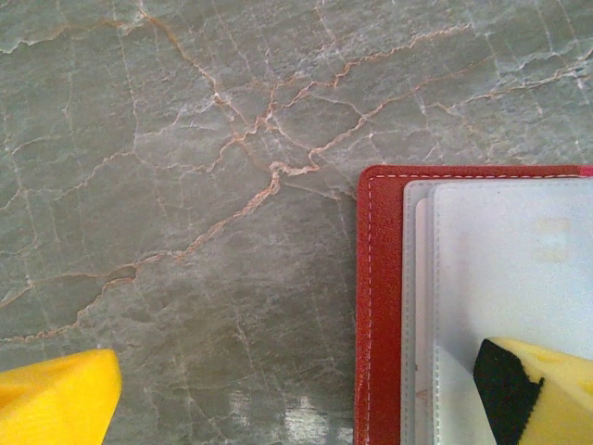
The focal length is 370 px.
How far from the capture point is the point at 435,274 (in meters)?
0.101

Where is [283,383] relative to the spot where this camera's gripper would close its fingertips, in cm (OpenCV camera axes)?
(-0.4, 1.4, 1.6)

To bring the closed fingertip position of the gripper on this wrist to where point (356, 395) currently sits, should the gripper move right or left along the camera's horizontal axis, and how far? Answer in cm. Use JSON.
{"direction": "right", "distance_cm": 1.8}

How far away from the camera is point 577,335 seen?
0.295 feet

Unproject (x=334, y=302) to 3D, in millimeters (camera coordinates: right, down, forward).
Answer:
(13, 23, 108)

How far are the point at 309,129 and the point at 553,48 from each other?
0.071 metres

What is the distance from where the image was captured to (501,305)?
0.094 meters

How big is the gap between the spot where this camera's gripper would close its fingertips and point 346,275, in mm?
28

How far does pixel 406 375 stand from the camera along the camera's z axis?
0.104 meters

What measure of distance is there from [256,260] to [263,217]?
1.3 cm

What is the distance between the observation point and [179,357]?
0.371 feet

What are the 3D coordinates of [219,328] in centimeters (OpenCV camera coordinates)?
(-2.2, 3.2, 11.2)

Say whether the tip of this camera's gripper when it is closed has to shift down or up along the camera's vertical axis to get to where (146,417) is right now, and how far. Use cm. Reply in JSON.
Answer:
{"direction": "down", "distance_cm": 2.7}

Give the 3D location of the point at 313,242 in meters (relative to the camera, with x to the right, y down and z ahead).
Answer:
(0.006, 0.006, 0.108)

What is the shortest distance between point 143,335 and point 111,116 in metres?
0.070

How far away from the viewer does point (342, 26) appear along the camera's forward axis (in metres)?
0.107

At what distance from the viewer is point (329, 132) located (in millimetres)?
108

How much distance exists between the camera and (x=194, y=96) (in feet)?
0.368

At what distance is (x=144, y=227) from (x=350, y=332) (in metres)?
0.071

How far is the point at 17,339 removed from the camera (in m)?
0.119

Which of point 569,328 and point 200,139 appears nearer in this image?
point 569,328

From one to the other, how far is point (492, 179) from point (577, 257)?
28 millimetres

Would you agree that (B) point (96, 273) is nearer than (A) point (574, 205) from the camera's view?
No

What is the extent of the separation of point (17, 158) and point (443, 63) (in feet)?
0.450
